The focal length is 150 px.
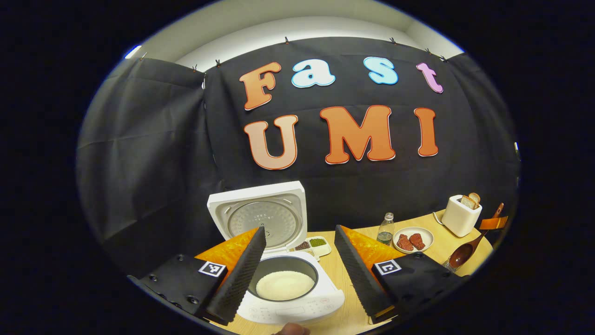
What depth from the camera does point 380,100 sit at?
578mm

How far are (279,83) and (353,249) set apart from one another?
34.44 inches

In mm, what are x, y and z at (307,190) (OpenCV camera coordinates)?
(54, 129, 782)

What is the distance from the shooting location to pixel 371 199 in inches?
27.25

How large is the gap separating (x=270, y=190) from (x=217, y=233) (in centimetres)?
78.8

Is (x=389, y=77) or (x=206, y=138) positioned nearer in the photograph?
(x=389, y=77)

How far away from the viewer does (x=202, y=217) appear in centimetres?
71.7

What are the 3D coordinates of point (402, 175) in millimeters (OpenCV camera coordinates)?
(525, 31, 613)

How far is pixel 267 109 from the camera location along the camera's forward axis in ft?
2.481

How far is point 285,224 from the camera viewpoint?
0.370 metres

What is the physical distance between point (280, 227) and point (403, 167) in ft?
2.130

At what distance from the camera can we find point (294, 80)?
0.668 m

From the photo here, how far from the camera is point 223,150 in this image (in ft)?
3.025

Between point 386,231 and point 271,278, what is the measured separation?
0.421m

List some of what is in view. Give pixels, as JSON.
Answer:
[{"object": "white rice cooker", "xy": [297, 298]}]

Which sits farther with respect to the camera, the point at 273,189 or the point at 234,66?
the point at 234,66

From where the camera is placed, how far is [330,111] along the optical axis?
650 millimetres

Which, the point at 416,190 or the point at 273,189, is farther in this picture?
the point at 416,190
